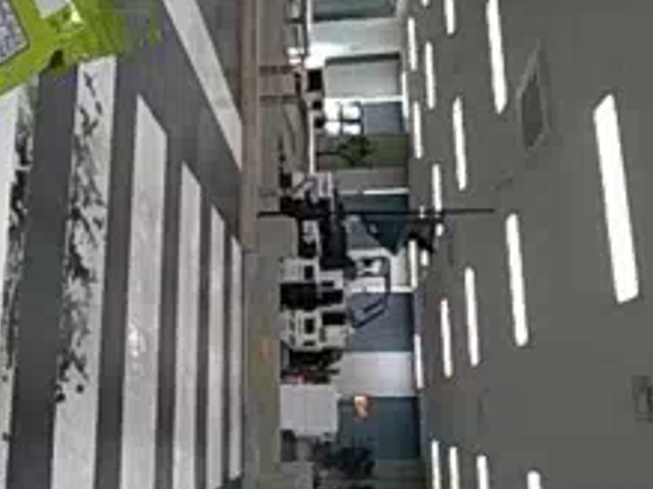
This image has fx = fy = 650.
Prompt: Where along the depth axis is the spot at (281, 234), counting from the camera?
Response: 22.9 feet

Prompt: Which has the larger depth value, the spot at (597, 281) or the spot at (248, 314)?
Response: the spot at (248, 314)

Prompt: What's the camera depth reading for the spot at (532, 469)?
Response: 20.3 feet

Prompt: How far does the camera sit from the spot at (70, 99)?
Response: 8.2 feet

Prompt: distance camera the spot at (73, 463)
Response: 7.7 feet

